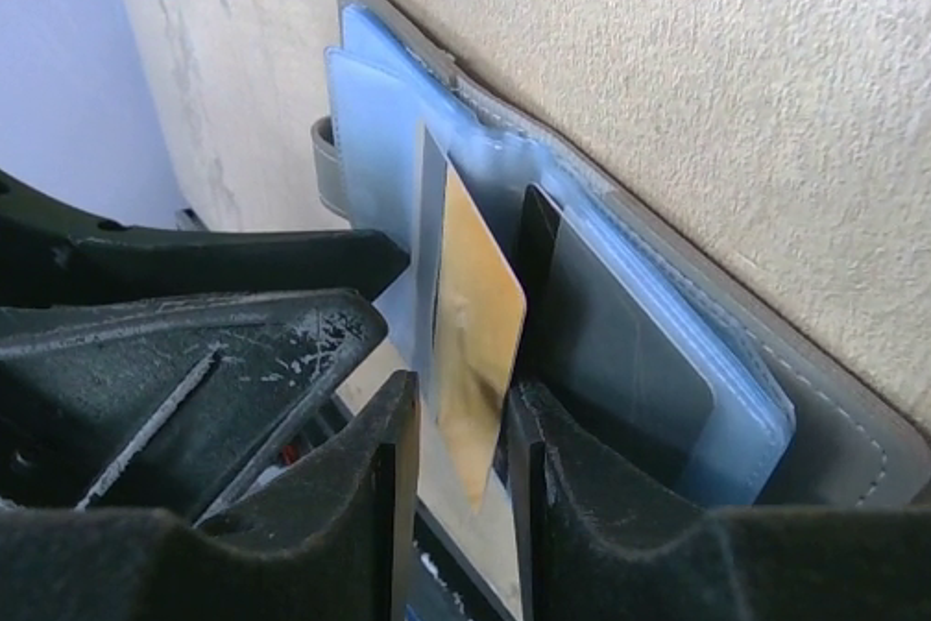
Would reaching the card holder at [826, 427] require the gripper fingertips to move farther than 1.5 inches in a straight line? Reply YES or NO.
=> YES
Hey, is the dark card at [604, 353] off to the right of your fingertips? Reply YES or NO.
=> YES
